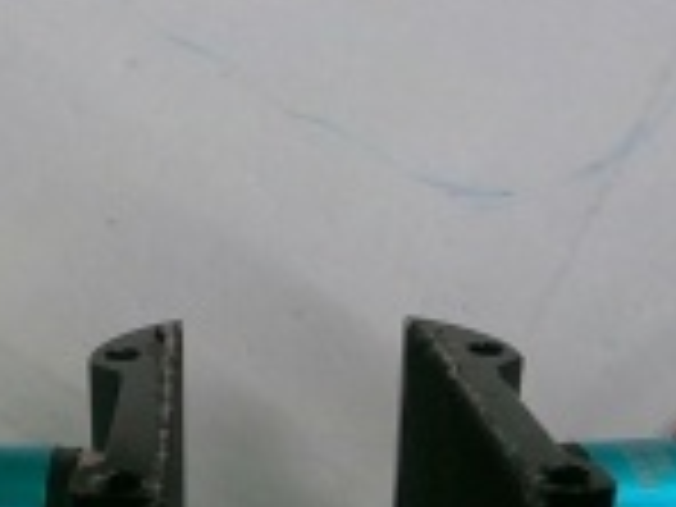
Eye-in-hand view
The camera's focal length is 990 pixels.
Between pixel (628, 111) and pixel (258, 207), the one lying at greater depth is pixel (628, 111).
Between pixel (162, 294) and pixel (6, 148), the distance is 2.9 centimetres.
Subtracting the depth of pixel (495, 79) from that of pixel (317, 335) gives -2.3 centimetres.
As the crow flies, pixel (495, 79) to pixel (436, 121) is 1.2 centimetres.
